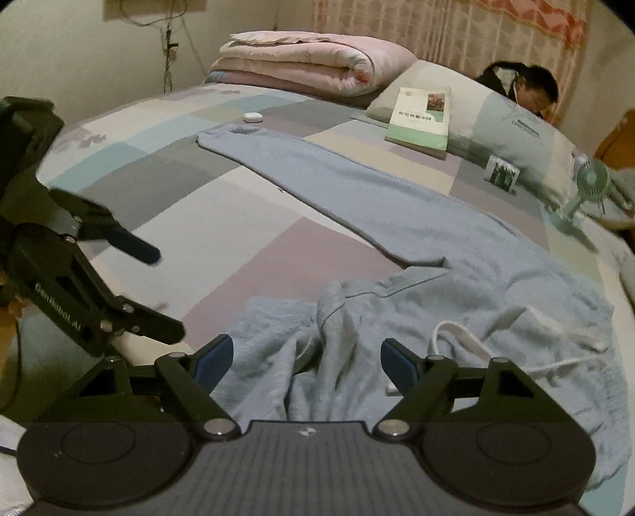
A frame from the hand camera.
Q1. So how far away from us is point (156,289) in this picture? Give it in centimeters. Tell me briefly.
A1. Around 29.5 cm.

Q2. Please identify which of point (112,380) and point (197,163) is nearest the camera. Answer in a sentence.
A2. It looks like point (112,380) is nearer.

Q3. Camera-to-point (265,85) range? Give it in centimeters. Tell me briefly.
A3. Around 108.9 cm.

